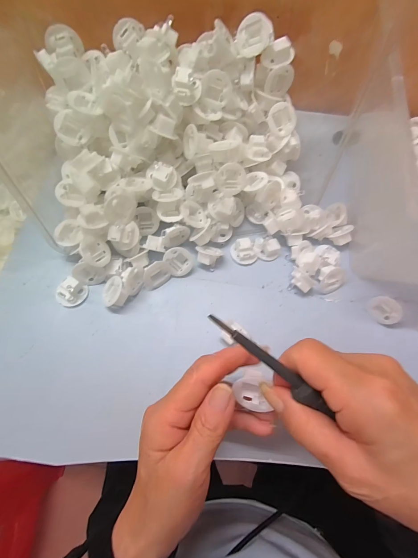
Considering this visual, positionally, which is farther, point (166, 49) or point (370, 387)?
point (166, 49)

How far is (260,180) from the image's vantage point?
0.309m

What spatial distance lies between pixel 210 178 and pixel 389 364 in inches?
8.95

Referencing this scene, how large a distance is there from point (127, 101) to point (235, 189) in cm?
13.3

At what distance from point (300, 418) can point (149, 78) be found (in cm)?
31.4

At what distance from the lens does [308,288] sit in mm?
302

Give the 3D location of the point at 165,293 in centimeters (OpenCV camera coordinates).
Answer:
(-4.9, 1.6, 30.8)

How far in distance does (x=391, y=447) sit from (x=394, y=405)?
1.8 centimetres

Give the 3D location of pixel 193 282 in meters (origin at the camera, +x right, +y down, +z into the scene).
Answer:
(-0.018, 0.004, 0.315)

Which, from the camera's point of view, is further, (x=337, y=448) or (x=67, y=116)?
(x=67, y=116)

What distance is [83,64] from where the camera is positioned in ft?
0.874

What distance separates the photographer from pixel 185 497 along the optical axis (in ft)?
0.531

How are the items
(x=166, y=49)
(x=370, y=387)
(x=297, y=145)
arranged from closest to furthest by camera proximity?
1. (x=370, y=387)
2. (x=166, y=49)
3. (x=297, y=145)

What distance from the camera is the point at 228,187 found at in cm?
30.4

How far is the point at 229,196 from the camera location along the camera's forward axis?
306 millimetres

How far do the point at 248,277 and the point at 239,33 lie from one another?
9.76 inches

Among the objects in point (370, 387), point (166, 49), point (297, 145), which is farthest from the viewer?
point (297, 145)

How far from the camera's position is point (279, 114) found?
1.005ft

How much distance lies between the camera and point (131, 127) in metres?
0.265

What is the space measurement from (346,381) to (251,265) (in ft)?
0.658

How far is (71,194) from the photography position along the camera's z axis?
0.285m

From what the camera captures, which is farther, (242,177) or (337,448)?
(242,177)

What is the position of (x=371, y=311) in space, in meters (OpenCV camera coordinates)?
(0.182, 0.036, 0.308)
